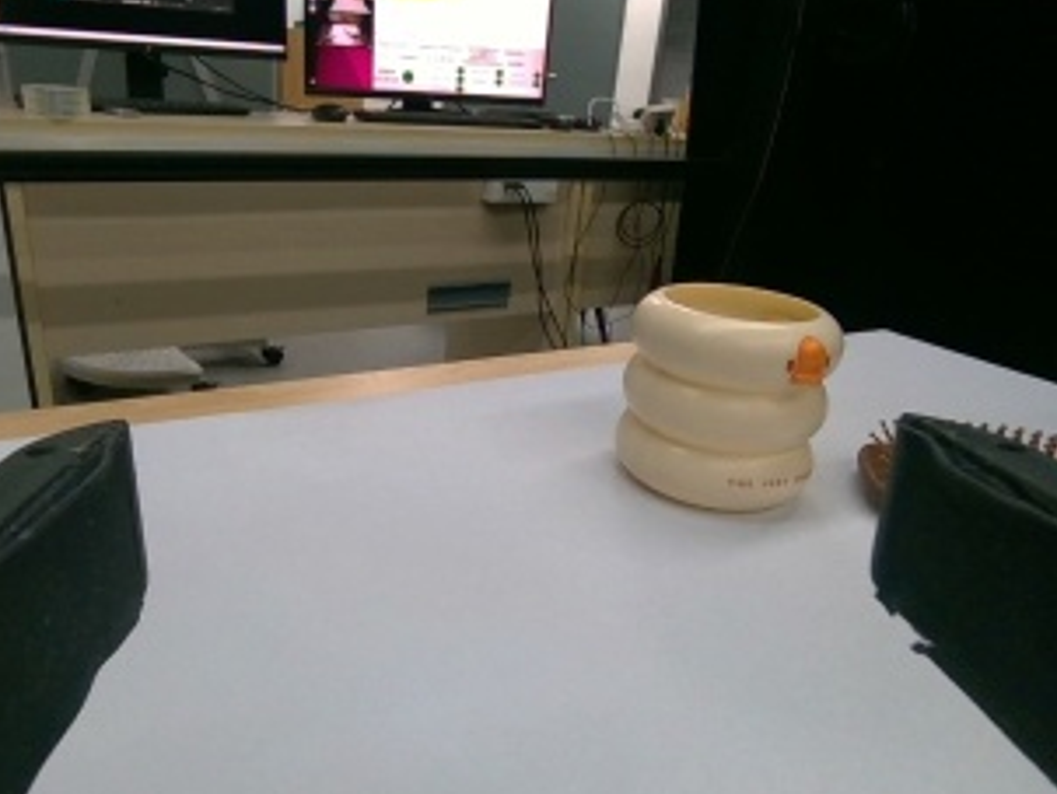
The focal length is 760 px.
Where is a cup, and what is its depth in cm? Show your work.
Pixel: (740, 344)
Edge pixels: (623, 379), (823, 413)
Size in pixels = sqrt((823 - 623)**2 + (413 - 379)**2) = 203 px
Real size ~ 9.6 cm
Distance = focal length * real size / size in pixels = 760 * 9.6 / 203 = 35.9 cm
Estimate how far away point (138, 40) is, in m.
1.60
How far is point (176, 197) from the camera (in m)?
1.39
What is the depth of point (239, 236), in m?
1.47
